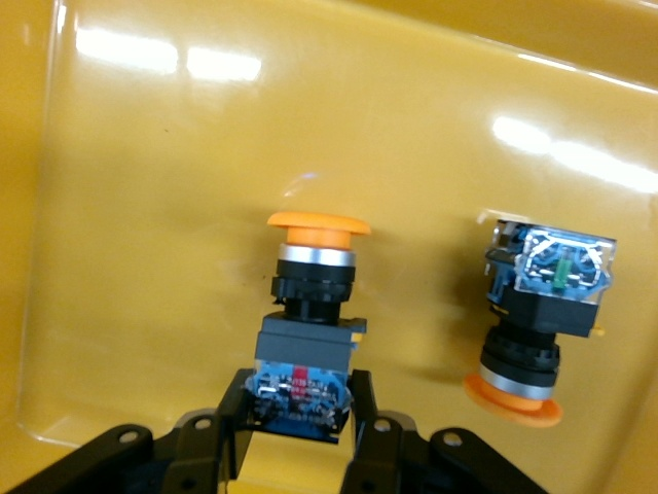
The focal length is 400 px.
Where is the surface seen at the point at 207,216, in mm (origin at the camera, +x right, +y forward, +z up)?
(-52, 167, 13)

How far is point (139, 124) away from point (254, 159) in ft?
0.157

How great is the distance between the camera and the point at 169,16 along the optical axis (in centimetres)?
15.1

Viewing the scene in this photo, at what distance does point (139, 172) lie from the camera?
163 mm

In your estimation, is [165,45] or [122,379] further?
[122,379]

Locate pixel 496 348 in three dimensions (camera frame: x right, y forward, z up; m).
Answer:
(0.065, 0.156, -0.039)

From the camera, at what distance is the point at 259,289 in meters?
0.174

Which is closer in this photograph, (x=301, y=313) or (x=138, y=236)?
(x=301, y=313)

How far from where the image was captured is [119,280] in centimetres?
17.2

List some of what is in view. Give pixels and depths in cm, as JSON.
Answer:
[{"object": "yellow button", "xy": [308, 309], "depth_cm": 13.6}]

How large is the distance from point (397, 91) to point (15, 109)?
5.74 inches

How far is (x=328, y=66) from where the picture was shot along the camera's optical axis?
0.156 meters

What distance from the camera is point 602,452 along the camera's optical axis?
191 millimetres

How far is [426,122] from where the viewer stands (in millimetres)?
161

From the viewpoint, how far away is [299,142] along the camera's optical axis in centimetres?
16.2

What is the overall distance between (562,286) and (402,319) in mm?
65

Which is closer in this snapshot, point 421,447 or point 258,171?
point 421,447

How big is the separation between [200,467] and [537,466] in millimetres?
177
